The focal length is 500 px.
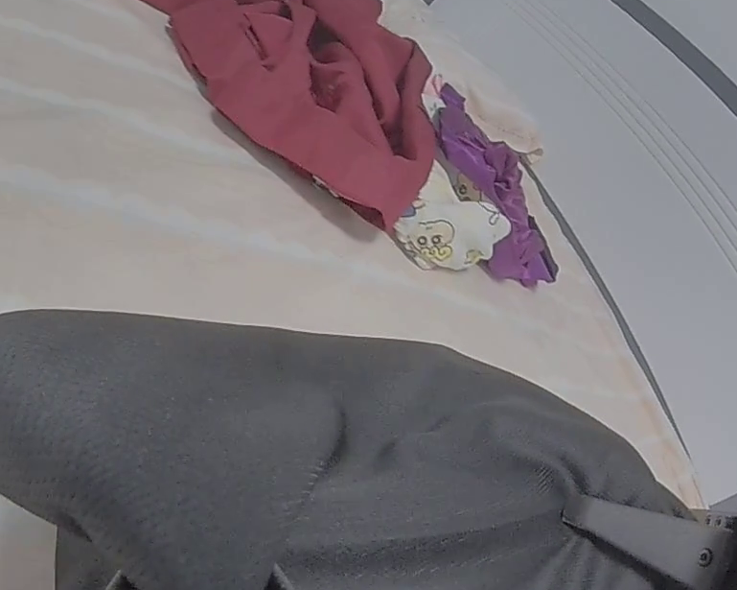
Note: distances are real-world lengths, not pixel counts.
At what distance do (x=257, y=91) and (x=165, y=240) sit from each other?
0.504 feet

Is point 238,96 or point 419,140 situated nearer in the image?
point 238,96

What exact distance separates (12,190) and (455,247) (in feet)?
1.164

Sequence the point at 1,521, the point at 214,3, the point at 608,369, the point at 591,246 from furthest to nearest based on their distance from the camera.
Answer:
the point at 591,246 → the point at 608,369 → the point at 214,3 → the point at 1,521

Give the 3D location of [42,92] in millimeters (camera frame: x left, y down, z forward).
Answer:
(182, -122, 233)

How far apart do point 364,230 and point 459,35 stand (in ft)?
3.703

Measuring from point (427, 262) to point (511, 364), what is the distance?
0.133m

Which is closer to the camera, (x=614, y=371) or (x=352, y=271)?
(x=352, y=271)

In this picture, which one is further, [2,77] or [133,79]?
[133,79]

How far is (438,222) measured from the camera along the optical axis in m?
0.430

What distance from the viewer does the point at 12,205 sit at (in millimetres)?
182

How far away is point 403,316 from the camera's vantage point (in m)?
0.383

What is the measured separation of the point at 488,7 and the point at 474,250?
107.6cm

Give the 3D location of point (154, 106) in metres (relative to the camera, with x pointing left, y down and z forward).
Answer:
(0.139, -0.131, 0.303)

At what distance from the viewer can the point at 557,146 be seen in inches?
42.52

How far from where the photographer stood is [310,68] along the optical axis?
1.317 ft

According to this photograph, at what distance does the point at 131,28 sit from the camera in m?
0.345

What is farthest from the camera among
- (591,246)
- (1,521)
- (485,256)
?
(591,246)

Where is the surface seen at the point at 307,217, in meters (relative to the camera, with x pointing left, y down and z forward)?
(0.043, -0.056, 0.359)

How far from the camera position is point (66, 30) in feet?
0.928

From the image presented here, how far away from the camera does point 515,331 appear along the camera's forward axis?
541mm

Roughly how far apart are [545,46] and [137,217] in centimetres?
117.6

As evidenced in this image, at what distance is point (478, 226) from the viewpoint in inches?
17.95
